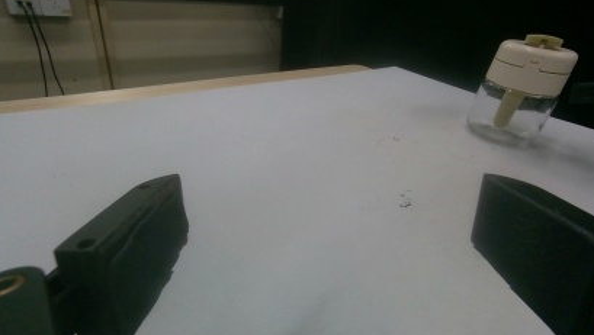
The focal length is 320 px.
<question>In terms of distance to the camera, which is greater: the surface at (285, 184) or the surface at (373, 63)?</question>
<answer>surface at (373, 63)</answer>
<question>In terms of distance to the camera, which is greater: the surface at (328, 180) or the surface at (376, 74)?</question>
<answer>surface at (376, 74)</answer>
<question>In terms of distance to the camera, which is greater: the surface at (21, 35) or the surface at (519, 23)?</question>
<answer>surface at (21, 35)</answer>
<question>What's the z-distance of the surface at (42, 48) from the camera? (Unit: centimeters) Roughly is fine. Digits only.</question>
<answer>113</answer>
